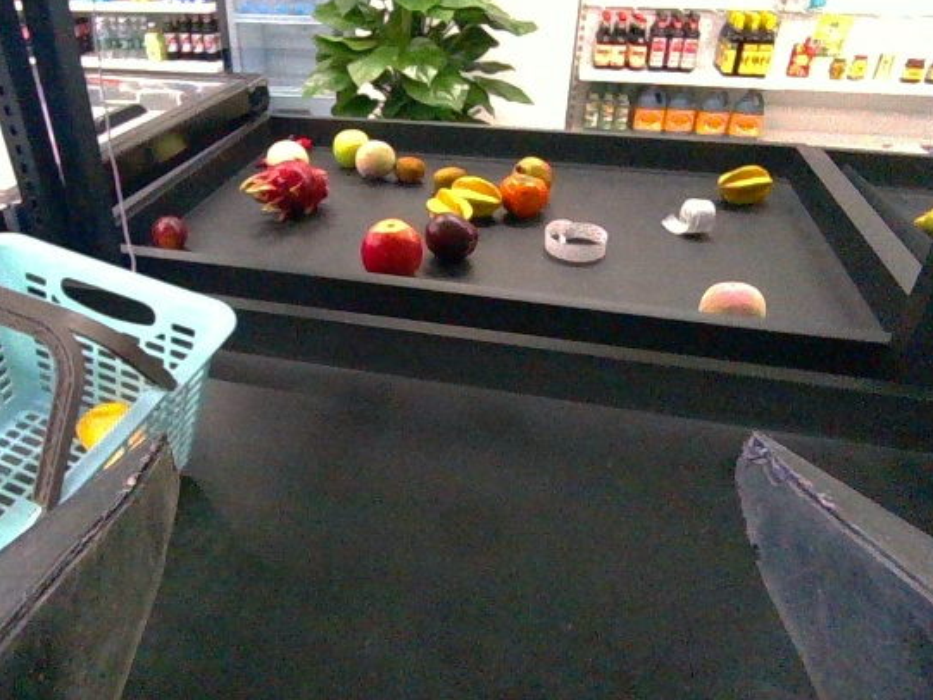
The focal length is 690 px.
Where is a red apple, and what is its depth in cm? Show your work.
Location: (390, 243)
Edges: (361, 247), (421, 247)
Span in the image = 421 - 361 = 60 px
Real span ~ 9.2 cm
Depth = focal length * real span / span in the image = 690 * 9.2 / 60 = 105.8 cm
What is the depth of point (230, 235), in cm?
118.8
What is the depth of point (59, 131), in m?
0.88
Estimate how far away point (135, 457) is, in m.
0.09
